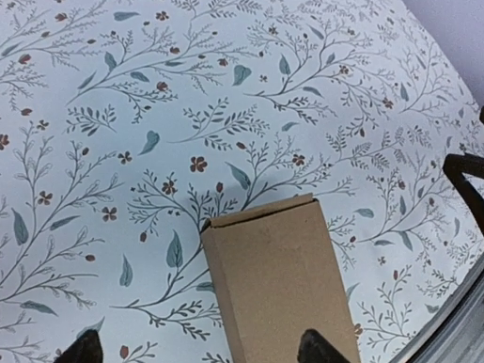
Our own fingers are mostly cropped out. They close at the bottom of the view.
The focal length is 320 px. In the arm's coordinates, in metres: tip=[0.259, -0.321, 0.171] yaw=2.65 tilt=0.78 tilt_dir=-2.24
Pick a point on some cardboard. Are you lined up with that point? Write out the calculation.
Cardboard: pixel (271, 254)
Going straight down, the gripper lands at: (165, 312)
Offset right in the picture ≈ 0.074 m
Offset up in the picture ≈ 0.045 m
Picture right, in the arm's axes = (cos(yaw), sin(yaw)) = (cos(2.65), sin(2.65)) = (-0.882, 0.472)
Picture up, in the arm's axes = (-sin(yaw), cos(yaw)) = (-0.472, -0.882)
Move = offset right × picture right + offset up × picture up = 0.074 × (-0.882, 0.472) + 0.045 × (-0.472, -0.882) = (-0.087, -0.005) m
Target = tip + move = (0.259, -0.321) + (-0.087, -0.005) = (0.172, -0.326) m
Distance to move = √((-0.087)² + (-0.005)²) = 0.087 m
Lined up (within 0.02 m)? 0.087 ≥ 0.02, so no
